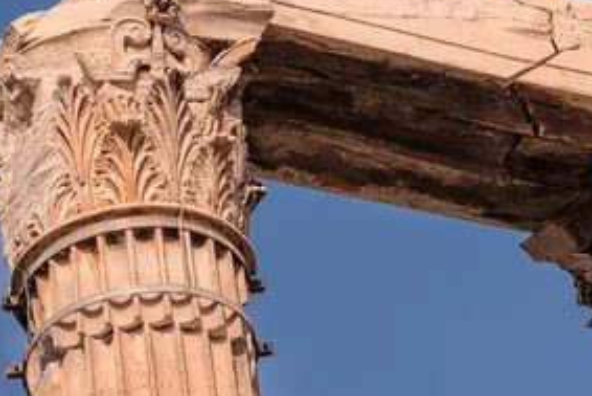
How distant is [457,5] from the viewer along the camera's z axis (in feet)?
81.5

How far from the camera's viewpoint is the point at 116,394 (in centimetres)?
2062

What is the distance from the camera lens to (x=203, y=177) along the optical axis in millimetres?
22213

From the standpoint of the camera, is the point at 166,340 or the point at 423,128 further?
the point at 423,128

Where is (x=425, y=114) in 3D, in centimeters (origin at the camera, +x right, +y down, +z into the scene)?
(111, -72, 2498)

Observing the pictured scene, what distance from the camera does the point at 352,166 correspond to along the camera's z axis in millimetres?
25764

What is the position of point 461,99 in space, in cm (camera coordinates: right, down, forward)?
(140, -84, 2478)

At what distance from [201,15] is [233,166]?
1.23 metres

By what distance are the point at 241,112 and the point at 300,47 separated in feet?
2.48

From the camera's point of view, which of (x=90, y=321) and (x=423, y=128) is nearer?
(x=90, y=321)

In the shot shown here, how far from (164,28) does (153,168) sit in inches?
50.2

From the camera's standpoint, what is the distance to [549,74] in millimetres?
24893

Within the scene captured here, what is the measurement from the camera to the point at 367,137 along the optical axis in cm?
2524

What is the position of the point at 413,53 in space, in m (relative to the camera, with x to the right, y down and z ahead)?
(0.97, -1.19, 24.11)

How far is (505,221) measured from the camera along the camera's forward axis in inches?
1055

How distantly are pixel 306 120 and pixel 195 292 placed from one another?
3951mm

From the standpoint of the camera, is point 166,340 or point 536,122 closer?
point 166,340

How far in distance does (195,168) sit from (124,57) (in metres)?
1.05

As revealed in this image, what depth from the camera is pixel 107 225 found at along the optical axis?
21587 mm

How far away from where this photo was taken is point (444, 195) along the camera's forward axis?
26378 mm

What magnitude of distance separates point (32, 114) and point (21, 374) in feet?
6.81
